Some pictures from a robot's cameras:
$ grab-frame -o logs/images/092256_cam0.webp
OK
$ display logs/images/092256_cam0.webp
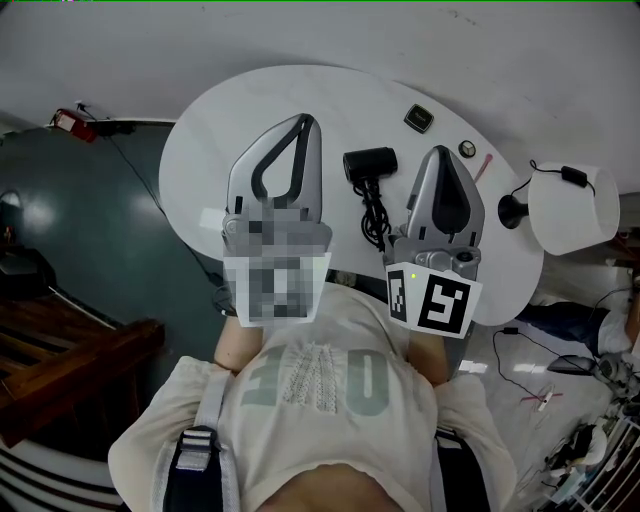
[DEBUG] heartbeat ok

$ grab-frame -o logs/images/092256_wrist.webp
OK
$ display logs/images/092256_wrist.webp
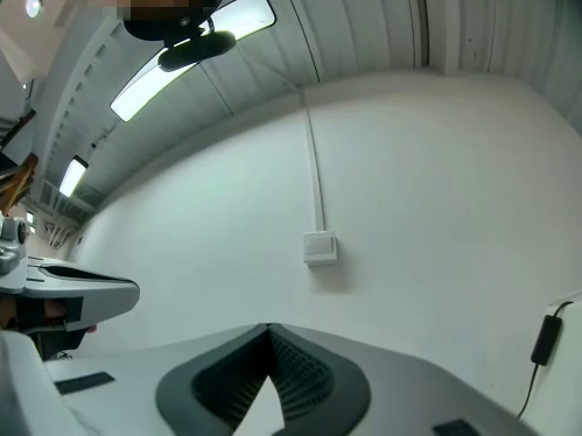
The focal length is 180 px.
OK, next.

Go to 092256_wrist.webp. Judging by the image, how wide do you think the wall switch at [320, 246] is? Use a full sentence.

Side to side, the width of the wall switch at [320, 246] is about 0.080 m.

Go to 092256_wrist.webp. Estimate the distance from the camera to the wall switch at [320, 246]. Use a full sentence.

The wall switch at [320, 246] is at a depth of 0.423 m.

